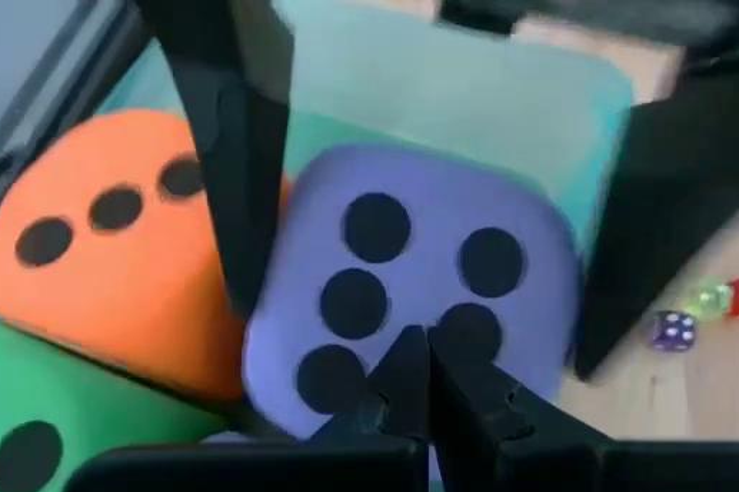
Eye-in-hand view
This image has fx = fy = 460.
Is the purple die @ (675,323) small enough across to fit a 3.9 cm opening?
yes
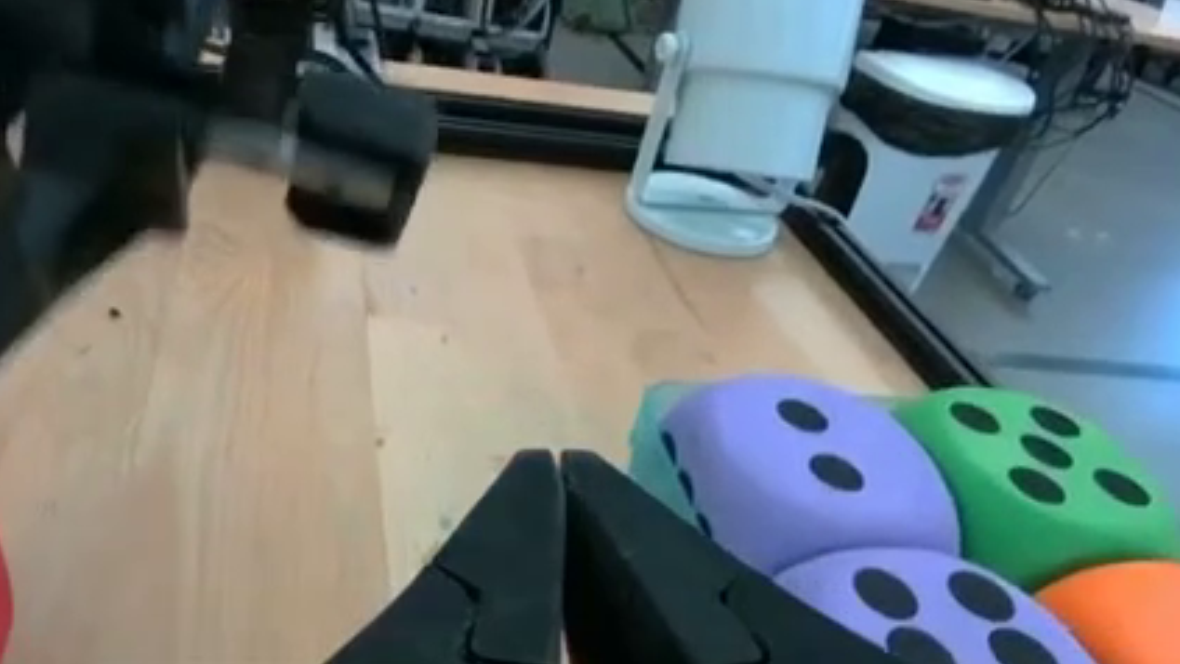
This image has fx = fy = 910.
Is the purple dice @ (810,481) small enough across to fit a 20 cm opening?
yes
